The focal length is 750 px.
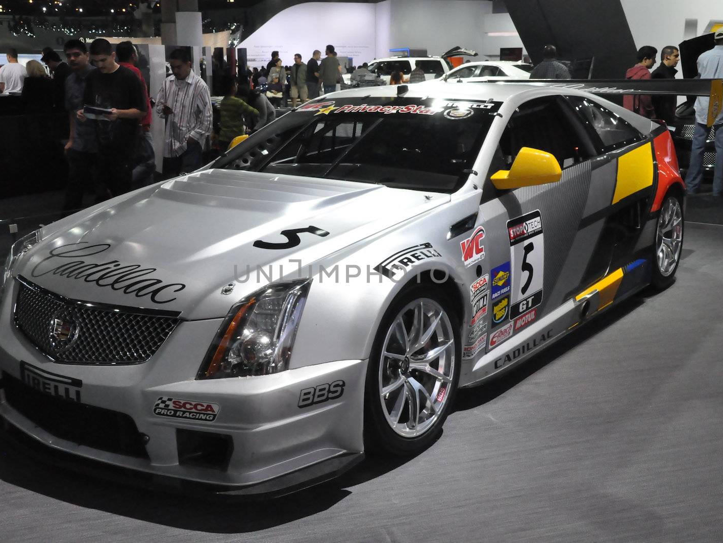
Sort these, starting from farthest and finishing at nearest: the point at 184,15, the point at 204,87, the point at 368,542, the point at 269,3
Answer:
the point at 269,3, the point at 184,15, the point at 204,87, the point at 368,542

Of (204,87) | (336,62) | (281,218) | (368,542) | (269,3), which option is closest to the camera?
(368,542)

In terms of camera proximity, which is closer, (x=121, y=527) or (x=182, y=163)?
(x=121, y=527)

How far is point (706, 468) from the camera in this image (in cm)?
271

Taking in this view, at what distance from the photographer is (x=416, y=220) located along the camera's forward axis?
2.75 metres

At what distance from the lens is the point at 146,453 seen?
2.26 m

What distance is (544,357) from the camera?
3753 millimetres

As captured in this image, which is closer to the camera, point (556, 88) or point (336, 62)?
point (556, 88)

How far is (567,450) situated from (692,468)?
1.41 ft

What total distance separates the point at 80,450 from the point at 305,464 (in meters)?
0.71

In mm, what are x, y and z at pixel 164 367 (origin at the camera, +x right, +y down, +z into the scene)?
(-581, 282, 2206)

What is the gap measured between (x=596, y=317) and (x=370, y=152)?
1.71m

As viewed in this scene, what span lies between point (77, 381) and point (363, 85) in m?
16.4

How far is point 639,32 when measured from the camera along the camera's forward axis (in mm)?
13471

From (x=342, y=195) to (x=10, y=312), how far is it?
129 centimetres

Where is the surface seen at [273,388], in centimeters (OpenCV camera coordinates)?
(-26, 34, 218)

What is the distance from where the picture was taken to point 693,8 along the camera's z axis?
13.0 meters

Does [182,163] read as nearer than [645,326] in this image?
No

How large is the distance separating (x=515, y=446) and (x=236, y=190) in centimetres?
152

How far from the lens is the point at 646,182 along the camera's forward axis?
4233 millimetres

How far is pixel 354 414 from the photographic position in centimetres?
239

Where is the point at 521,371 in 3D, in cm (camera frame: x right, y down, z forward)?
(76, 47, 358)

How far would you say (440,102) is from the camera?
3489 millimetres
